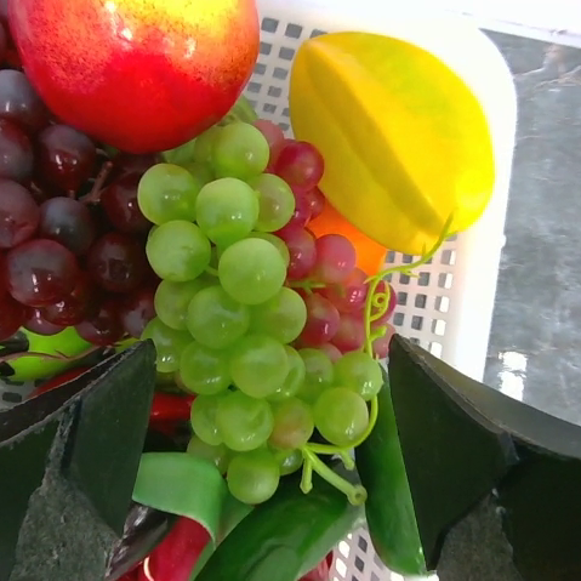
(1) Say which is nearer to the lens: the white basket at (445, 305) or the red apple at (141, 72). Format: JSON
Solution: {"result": "red apple"}
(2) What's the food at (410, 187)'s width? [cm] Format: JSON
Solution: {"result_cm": 6.0}
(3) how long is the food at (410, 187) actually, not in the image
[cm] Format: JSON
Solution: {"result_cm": 8.6}
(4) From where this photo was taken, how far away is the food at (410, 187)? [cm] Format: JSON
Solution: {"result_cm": 17.2}
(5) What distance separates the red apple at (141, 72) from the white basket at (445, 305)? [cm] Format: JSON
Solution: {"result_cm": 14.7}
